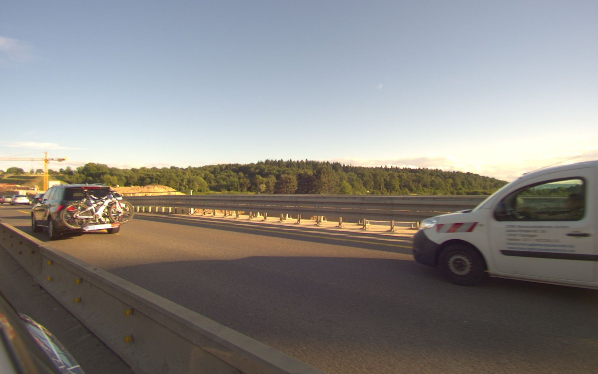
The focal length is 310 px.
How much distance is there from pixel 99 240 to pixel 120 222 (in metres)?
1.98

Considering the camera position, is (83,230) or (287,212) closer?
(83,230)

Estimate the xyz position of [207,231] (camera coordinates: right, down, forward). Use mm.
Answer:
(-3240, 1626, 11549)

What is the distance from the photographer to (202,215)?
709 inches

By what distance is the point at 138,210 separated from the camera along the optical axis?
903 centimetres

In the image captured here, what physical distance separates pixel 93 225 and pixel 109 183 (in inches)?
63.1

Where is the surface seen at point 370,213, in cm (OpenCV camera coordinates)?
(252, 87, 1025)

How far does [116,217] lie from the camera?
322 inches

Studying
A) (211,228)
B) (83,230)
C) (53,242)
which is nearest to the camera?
(83,230)

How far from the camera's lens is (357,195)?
1191cm

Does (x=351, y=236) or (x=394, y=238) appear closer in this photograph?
(x=394, y=238)

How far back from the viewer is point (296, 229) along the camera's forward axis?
38.1ft

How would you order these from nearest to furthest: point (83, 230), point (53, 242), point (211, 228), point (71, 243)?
point (83, 230) < point (71, 243) < point (53, 242) < point (211, 228)

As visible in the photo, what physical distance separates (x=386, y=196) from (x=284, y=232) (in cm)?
387

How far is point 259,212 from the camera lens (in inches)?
540

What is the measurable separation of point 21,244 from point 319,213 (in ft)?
27.6

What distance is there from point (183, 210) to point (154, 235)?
31.3 feet

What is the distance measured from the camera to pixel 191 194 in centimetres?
1955

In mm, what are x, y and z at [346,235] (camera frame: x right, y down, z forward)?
(1663, 1536, 9919)

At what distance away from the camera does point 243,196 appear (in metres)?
16.5

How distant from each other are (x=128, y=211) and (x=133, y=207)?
0.38 m

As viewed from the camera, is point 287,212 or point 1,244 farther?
point 287,212

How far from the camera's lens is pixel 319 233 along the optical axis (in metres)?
10.5
